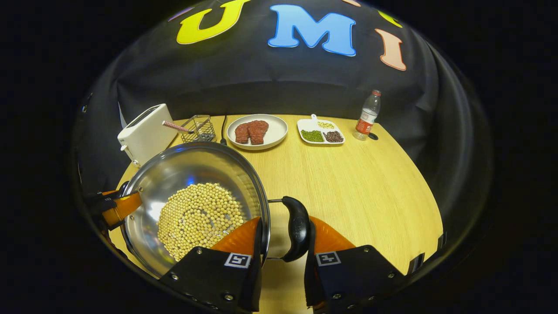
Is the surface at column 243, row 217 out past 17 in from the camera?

no

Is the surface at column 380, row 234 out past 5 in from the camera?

yes

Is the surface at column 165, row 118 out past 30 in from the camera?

no

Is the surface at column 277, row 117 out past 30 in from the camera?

no

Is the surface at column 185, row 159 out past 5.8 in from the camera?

yes

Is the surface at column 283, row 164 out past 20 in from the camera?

no

